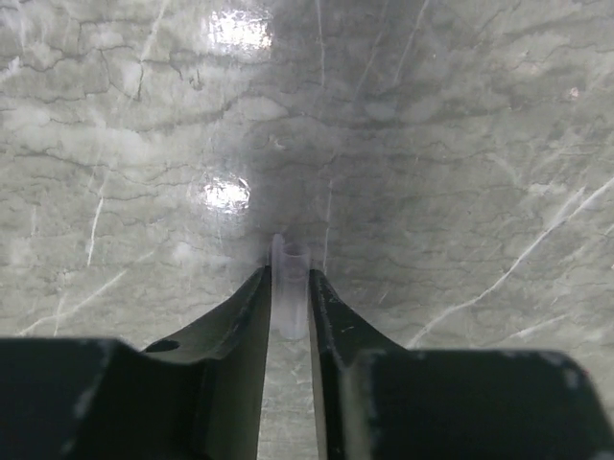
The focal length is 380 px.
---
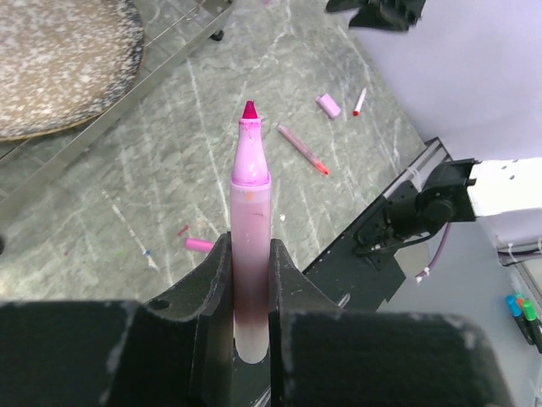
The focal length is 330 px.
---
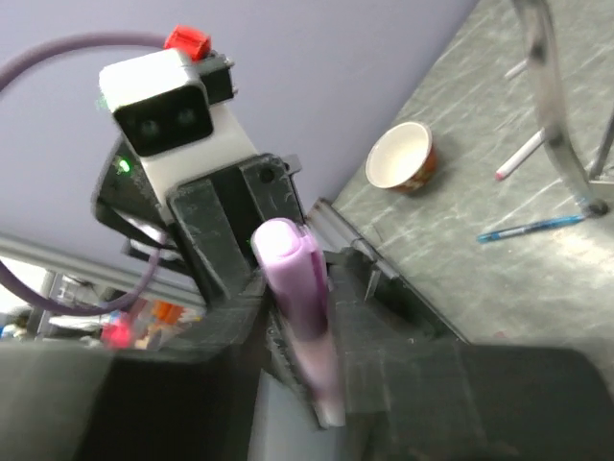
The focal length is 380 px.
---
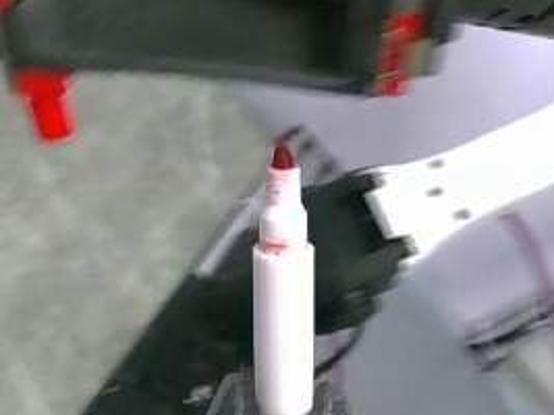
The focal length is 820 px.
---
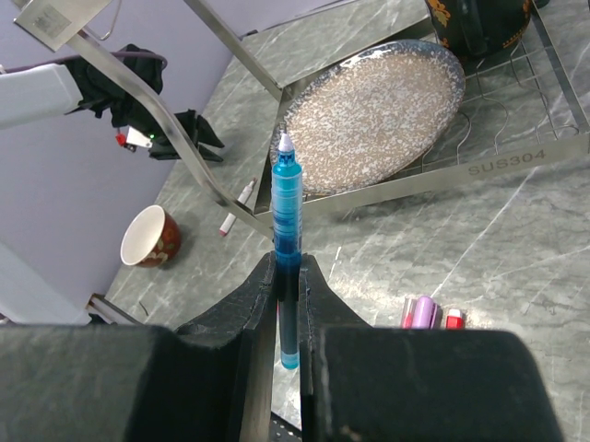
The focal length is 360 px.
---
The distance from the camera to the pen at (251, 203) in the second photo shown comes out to 110 millimeters.
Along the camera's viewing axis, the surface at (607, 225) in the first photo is 141 millimeters out.
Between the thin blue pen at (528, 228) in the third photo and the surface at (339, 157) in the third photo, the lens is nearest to the thin blue pen at (528, 228) in the third photo.
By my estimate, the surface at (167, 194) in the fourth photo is 622 millimeters from the camera.
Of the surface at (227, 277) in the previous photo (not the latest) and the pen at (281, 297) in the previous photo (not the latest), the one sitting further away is the surface at (227, 277) in the previous photo (not the latest).
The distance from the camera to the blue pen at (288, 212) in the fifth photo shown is 116 millimeters.
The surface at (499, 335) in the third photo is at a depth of 439 millimeters.
